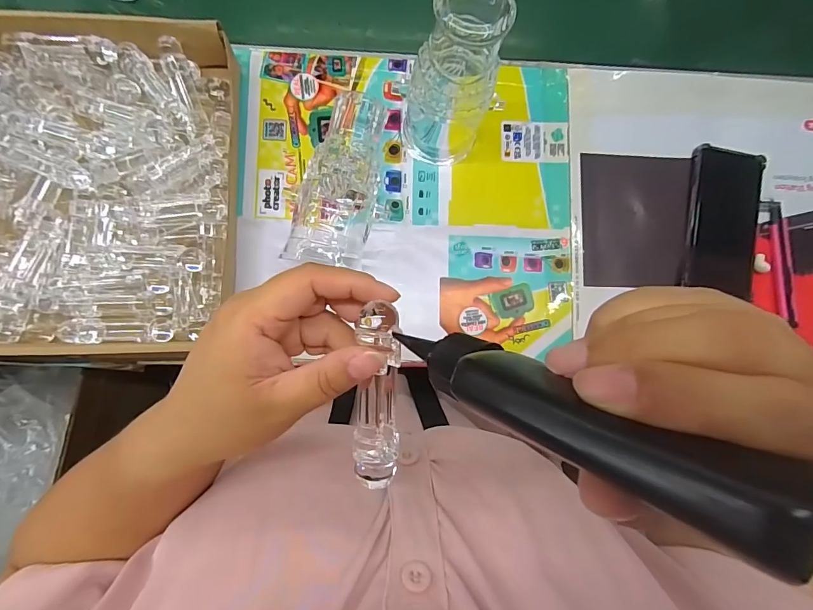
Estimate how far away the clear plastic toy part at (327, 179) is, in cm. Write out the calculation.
Edge pixels: (363, 93), (319, 263)
Physical size across the view ≈ 17.0 cm
Size in the image = √((363 - 319)² + (263 - 93)²) = 176 px
Focal length ≈ 410 px
Depth = focal length · physical size / size in the image = 410 · 17.0 / 176 = 39.6 cm
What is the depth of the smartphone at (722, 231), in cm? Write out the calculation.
Edge pixels: (730, 149), (713, 288)
Physical size across the view ≈ 15.0 cm
Size in the image = √((730 - 713)² + (288 - 149)²) = 140 px
Depth = focal length · physical size / size in the image = 410 · 15.0 / 140 = 43.9 cm
